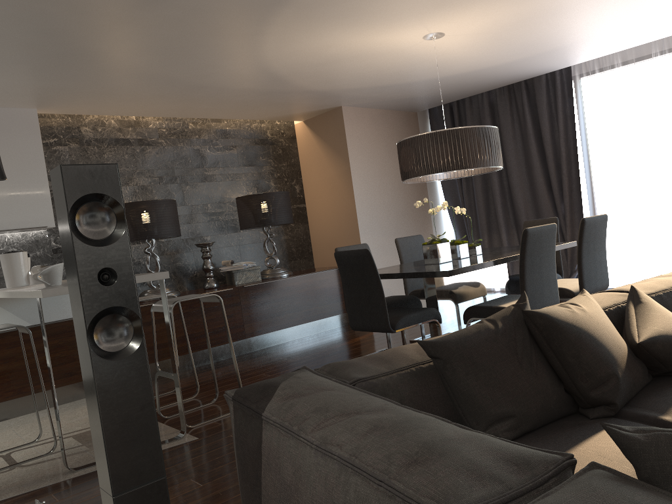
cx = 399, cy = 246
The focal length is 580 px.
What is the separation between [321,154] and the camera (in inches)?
272

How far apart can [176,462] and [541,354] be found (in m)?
2.18

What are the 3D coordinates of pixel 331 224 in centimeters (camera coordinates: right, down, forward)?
(-82, -27, 694)

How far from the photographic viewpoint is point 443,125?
7.65 meters

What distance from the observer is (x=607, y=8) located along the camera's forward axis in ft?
14.4

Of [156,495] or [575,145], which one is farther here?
[575,145]

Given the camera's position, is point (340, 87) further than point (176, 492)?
Yes

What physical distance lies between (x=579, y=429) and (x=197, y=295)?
288cm

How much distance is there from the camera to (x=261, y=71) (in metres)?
4.79

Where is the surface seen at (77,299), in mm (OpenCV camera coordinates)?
(-560, 93, 1005)

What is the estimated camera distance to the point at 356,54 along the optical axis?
15.4ft

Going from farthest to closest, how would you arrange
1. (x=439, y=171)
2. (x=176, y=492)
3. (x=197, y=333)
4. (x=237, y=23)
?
1. (x=197, y=333)
2. (x=439, y=171)
3. (x=237, y=23)
4. (x=176, y=492)

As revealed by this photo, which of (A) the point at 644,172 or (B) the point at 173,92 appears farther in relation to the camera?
(A) the point at 644,172

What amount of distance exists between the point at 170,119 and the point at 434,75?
9.31 feet

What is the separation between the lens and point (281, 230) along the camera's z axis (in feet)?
23.0

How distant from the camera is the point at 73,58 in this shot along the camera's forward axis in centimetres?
392

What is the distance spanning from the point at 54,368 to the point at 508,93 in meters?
5.44

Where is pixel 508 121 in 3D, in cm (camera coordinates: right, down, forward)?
(131, -150, 692)

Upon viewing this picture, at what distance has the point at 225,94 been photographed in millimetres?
5353

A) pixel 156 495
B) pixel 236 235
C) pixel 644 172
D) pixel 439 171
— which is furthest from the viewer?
pixel 236 235

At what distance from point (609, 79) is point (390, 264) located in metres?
3.21

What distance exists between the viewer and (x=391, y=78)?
5.60 m

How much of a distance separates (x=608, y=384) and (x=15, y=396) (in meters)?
4.55
